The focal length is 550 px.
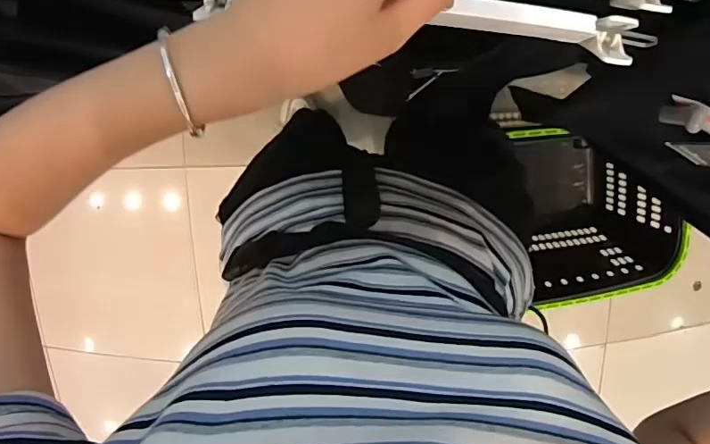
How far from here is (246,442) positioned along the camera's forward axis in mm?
206

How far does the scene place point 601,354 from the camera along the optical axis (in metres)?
1.601

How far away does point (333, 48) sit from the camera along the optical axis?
0.717 ft

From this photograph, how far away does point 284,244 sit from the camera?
46.6 cm

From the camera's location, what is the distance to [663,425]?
39.8 cm

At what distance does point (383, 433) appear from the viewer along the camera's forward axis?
21.8 centimetres

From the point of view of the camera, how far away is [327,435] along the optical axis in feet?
0.701

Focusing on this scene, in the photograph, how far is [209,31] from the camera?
0.718ft

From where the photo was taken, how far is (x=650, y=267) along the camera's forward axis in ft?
3.649

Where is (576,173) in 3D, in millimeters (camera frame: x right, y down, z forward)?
(616, -119, 1442)
